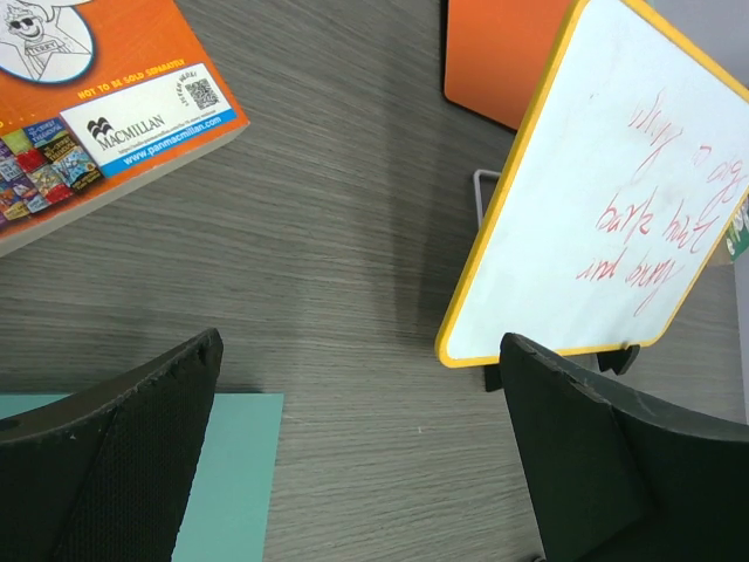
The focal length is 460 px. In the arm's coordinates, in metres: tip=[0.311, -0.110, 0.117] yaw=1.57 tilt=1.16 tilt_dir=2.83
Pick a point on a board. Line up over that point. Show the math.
Board: pixel (620, 192)
Going straight down, the gripper lands at: (247, 349)
Gap right in the picture ~ 0.198 m
Gap up in the picture ~ 0.099 m
Picture right, in the arm's axes = (cos(yaw), sin(yaw)) = (cos(1.57), sin(1.57)) = (0.001, 1.000)
Picture up, in the arm's axes = (-sin(yaw), cos(yaw)) = (-1.000, 0.001)
Move = gap right * picture right + gap up * picture up = 0.198 * (0.001, 1.000) + 0.099 * (-1.000, 0.001) = (-0.099, 0.198) m
Target = tip + move = (0.311, -0.110) + (-0.099, 0.198) = (0.212, 0.088) m
Length of the move = sqrt((-0.099)**2 + 0.198**2) = 0.221 m
Lined up already (within 0.02 m)? 0.221 >= 0.02, so no
